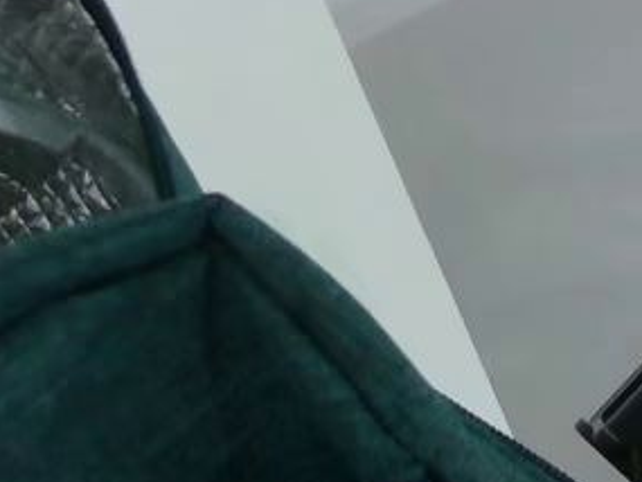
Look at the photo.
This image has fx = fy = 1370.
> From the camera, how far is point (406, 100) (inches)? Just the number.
61.0
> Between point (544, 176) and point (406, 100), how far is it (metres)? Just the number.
0.175
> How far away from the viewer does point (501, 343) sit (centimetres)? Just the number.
161.8
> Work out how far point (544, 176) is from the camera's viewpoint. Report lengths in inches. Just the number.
60.7
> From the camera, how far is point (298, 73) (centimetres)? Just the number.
75.3
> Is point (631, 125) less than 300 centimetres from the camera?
Yes
